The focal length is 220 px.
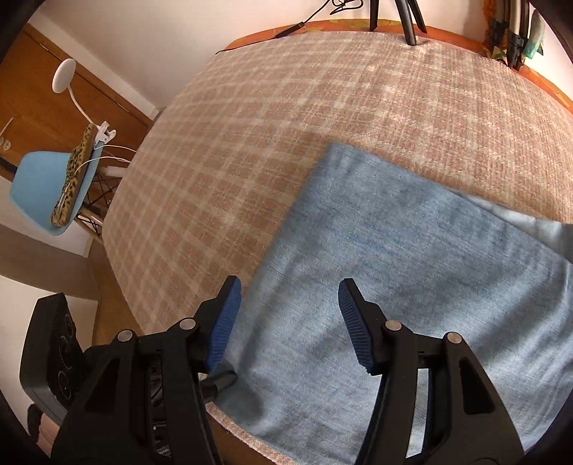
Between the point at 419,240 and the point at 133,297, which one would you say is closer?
the point at 419,240

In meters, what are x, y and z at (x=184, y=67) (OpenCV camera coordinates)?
(-0.448, -0.690, 0.701)

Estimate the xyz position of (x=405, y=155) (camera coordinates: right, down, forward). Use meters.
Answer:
(0.100, -0.060, 0.162)

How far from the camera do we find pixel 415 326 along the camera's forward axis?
119mm

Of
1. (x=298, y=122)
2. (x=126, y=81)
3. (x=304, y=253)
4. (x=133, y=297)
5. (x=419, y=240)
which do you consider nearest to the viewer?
(x=419, y=240)

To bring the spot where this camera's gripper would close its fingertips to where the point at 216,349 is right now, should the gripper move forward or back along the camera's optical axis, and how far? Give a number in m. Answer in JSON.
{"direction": "back", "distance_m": 0.057}

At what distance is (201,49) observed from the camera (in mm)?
553

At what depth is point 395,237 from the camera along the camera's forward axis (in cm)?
14.4

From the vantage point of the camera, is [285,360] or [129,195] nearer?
[285,360]

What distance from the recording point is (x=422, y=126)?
0.162 meters

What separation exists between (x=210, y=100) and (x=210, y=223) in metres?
0.247

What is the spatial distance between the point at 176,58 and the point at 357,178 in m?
0.974

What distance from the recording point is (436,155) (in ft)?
0.496

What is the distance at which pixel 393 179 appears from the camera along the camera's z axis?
6.04 inches

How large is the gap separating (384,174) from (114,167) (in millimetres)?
979

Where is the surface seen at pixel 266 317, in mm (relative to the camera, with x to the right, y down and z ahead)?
(-16, 71, 160)

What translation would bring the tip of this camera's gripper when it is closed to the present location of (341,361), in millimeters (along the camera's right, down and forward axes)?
(37, 59, 2)

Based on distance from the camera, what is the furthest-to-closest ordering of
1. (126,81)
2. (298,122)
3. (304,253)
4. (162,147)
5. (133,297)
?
(126,81)
(162,147)
(133,297)
(298,122)
(304,253)

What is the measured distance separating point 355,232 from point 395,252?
0.111 feet

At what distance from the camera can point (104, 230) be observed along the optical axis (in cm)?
39.0

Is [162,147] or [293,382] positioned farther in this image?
[162,147]

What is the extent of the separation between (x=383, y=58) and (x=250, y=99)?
0.633ft

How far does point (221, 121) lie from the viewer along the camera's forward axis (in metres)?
0.280

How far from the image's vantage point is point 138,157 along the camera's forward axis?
0.398m

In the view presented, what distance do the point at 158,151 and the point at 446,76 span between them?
47.1 centimetres

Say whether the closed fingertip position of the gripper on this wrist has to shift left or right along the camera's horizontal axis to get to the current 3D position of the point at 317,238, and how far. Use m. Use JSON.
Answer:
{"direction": "right", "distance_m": 0.021}

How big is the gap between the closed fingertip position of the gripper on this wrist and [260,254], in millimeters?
66
